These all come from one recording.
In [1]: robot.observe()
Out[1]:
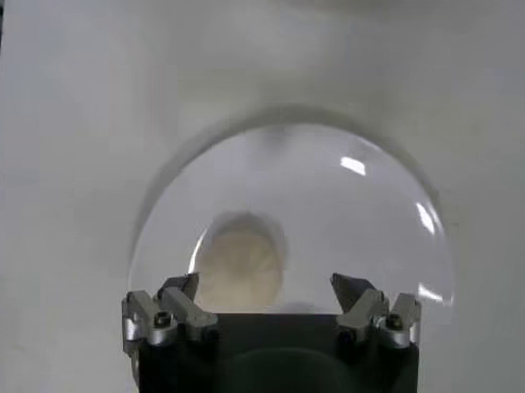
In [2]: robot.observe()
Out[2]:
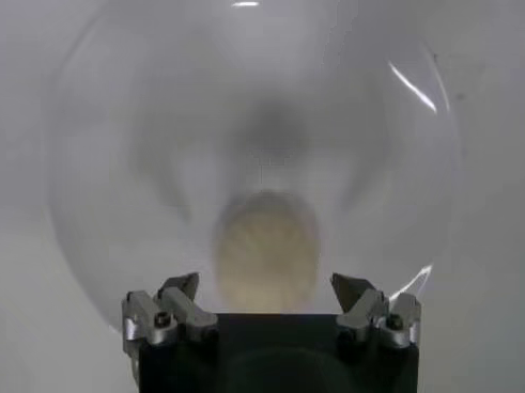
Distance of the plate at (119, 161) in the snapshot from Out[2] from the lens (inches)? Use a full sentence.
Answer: The scene depth at the plate at (119, 161) in the snapshot from Out[2] is 10.3 inches.
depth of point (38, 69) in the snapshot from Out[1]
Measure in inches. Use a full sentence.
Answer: From where the picture was taken, point (38, 69) in the snapshot from Out[1] is about 12.8 inches away.
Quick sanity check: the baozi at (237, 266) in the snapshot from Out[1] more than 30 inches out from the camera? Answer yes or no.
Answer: no
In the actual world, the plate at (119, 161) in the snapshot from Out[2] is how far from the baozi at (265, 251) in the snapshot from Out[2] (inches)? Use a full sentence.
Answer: Measured point to point, the plate at (119, 161) in the snapshot from Out[2] and the baozi at (265, 251) in the snapshot from Out[2] are 5.3 inches apart.
